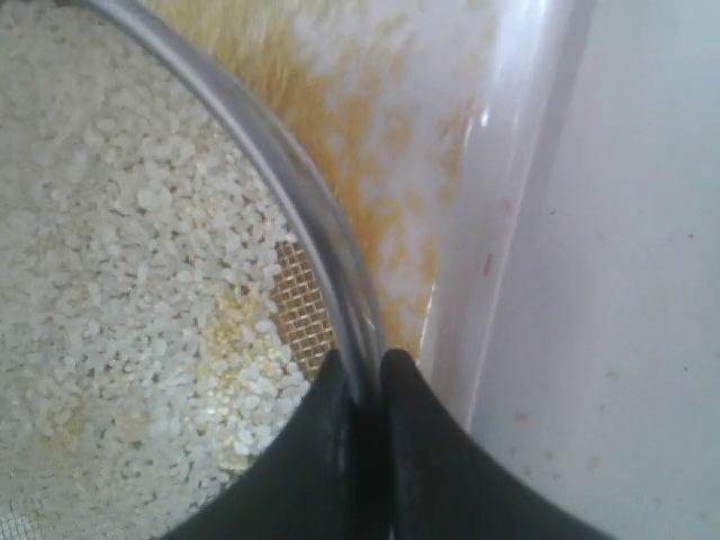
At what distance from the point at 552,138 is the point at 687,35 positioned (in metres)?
0.040

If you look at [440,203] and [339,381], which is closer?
[339,381]

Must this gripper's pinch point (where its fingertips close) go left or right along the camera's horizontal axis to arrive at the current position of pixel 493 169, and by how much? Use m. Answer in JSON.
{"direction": "right", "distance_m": 0.035}

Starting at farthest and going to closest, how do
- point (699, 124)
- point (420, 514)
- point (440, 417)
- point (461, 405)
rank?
point (461, 405)
point (699, 124)
point (440, 417)
point (420, 514)

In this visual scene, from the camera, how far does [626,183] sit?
14.9 cm

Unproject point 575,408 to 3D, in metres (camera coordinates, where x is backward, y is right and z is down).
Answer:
(-0.159, 0.062, 0.047)

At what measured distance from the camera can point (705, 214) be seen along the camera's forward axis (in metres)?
0.145

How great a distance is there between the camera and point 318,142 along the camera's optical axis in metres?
0.161

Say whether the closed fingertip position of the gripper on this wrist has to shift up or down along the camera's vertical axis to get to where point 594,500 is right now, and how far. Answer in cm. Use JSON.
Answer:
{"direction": "down", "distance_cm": 4.0}

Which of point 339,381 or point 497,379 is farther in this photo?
point 497,379

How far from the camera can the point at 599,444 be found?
0.523ft

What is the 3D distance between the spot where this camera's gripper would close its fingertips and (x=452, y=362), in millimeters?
48

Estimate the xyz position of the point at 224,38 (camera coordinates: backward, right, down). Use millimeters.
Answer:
(-162, -39, -60)

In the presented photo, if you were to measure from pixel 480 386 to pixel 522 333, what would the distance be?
0.065 feet

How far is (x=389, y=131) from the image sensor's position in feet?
0.513

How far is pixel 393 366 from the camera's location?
10.7 cm

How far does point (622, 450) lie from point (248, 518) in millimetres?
132

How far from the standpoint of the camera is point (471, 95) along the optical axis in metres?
0.150

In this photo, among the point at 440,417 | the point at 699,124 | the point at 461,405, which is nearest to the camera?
the point at 440,417

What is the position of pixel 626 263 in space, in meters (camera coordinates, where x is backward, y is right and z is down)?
(-0.151, 0.072, 0.005)

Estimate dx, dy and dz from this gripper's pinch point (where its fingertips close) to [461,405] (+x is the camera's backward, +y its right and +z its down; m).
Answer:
(-0.043, 0.029, 0.013)

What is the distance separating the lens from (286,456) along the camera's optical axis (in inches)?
3.08

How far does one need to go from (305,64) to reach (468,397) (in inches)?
4.23

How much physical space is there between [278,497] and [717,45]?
0.481 feet

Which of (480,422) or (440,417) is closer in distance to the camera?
(440,417)

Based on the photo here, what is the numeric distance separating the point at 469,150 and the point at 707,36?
0.209 feet

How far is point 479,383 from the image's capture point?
163mm
